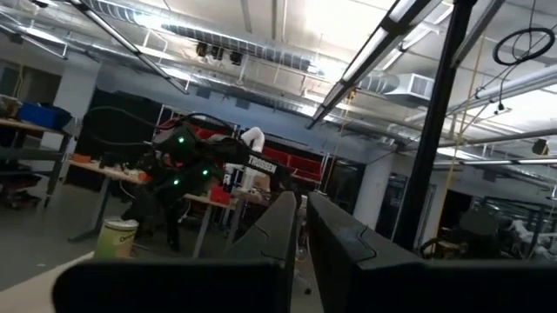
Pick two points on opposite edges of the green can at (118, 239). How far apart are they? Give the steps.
True size: about 6.7 cm
Opposite edges: (99, 234), (132, 243)
Apparent size = sqrt((132 - 99)^2 + (243 - 234)^2) = 34 px
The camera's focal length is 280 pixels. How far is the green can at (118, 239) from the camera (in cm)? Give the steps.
Distance from the camera = focal length * true size / apparent size = 280 * 6.7 / 34 = 55.2 cm
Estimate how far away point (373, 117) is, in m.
4.58
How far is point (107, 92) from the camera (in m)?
4.74
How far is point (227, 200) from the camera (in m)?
2.94
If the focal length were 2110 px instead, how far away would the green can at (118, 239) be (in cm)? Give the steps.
Distance from the camera = focal length * true size / apparent size = 2110 * 6.7 / 34 = 415.8 cm
